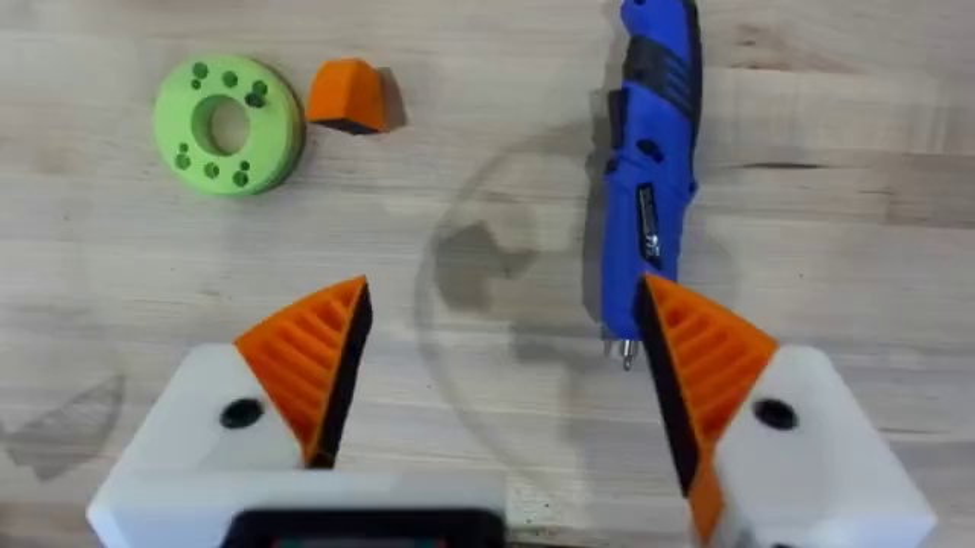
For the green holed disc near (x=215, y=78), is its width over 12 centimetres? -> No.
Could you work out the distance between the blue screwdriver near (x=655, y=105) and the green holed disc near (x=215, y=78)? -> 26.6 centimetres.
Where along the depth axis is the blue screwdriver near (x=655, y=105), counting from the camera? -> 31.8 centimetres.
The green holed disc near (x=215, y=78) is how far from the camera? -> 34.3 centimetres.
